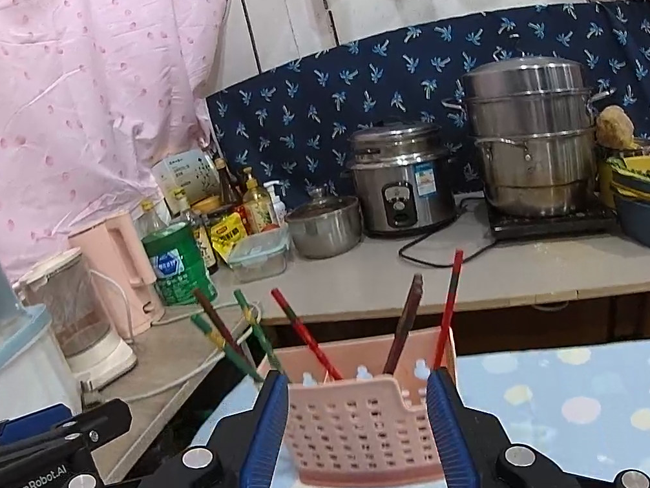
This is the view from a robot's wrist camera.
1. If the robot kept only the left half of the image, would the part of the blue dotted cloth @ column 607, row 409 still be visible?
no
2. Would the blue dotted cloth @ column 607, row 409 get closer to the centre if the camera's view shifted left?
no
